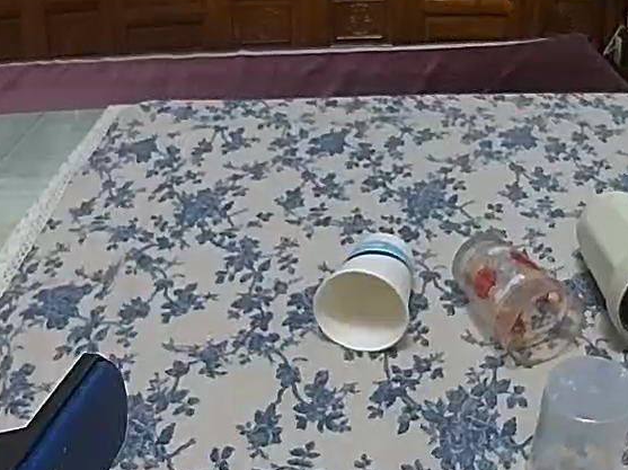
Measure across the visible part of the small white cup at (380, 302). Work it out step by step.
Physical size ≈ 6.5 cm
Edge pixels: (339, 267), (406, 325)
Apparent size = √((406 − 339)² + (325 − 267)²) = 89 px
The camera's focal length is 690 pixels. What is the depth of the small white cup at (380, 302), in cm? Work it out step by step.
Distance = focal length × physical size ÷ apparent size = 690 × 6.5 ÷ 89 = 50.4 cm
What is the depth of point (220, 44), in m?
1.570
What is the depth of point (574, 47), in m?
1.506
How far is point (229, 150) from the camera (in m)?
0.815
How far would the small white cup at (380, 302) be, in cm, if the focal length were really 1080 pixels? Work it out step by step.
Distance = focal length × physical size ÷ apparent size = 1080 × 6.5 ÷ 89 = 78.9 cm
